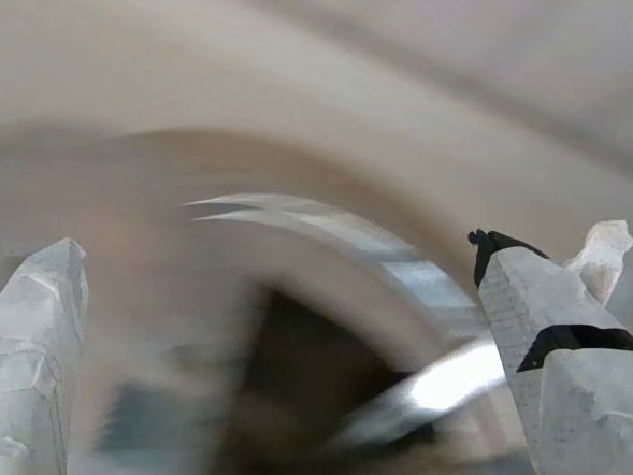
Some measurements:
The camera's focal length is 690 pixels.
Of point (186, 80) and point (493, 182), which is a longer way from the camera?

point (493, 182)

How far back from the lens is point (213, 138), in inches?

roughly 12.8 inches

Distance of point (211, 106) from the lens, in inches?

roughly 13.1 inches

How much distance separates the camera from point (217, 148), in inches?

roughly 12.7 inches

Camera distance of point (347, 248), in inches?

roughly 13.0 inches

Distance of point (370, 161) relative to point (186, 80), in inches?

roughly 4.0 inches

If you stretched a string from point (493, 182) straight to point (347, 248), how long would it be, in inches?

roughly 4.8 inches

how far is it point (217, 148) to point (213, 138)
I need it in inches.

roughly 0.2 inches

